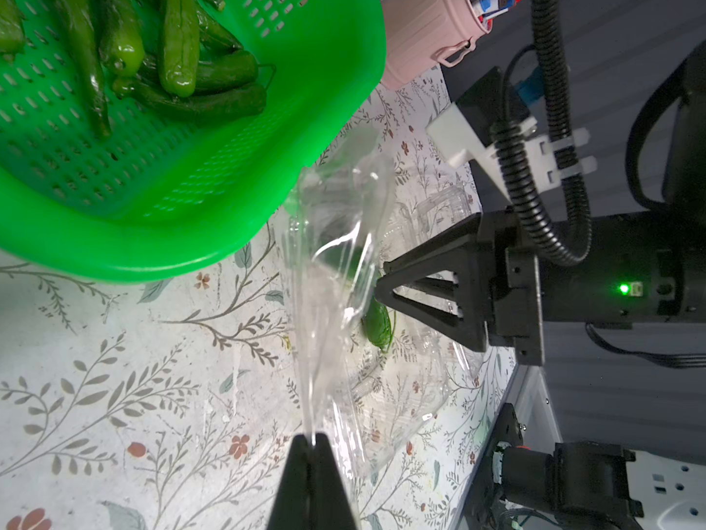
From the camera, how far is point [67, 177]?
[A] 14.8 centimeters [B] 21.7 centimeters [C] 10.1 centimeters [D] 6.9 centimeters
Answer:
A
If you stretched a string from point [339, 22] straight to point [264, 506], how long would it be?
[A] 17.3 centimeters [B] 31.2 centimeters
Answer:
B
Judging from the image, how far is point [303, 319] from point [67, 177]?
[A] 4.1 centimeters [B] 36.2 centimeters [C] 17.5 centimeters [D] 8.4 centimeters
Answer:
C
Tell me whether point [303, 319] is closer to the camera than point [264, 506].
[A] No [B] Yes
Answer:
A
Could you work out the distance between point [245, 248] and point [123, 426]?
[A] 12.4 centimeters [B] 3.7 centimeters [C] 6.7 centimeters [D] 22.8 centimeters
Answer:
A
